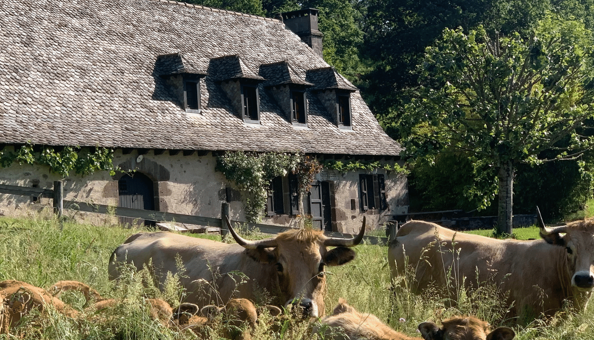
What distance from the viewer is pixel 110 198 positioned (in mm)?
20779

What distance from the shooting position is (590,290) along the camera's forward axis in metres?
8.70

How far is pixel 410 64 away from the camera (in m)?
43.8

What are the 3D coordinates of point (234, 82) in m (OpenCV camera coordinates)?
(-2.01, -2.81, 26.24)

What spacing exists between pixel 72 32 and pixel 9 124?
581 cm

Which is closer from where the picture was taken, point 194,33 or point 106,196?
point 106,196

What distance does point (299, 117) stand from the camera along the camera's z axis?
1121 inches

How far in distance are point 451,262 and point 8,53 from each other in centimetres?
1531

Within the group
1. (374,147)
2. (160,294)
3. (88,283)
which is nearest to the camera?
(160,294)

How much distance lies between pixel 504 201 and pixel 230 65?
955 cm

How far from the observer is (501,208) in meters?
25.4

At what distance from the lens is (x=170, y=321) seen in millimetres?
5770

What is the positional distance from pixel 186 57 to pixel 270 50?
570 centimetres

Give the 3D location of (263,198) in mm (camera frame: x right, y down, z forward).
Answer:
(-1019, 881, 24985)

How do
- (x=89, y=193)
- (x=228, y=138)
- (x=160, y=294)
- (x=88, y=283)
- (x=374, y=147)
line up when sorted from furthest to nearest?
(x=374, y=147)
(x=228, y=138)
(x=89, y=193)
(x=88, y=283)
(x=160, y=294)

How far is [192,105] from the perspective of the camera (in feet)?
81.6

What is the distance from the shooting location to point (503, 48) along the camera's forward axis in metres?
24.5

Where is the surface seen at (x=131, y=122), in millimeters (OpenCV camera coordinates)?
(-4532, -1311, 22153)

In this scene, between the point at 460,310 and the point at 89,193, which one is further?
the point at 89,193

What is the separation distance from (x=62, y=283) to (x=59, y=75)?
16.1 metres

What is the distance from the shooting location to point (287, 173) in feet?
85.2

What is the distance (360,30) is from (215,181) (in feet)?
85.7

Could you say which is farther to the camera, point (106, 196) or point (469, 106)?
point (469, 106)
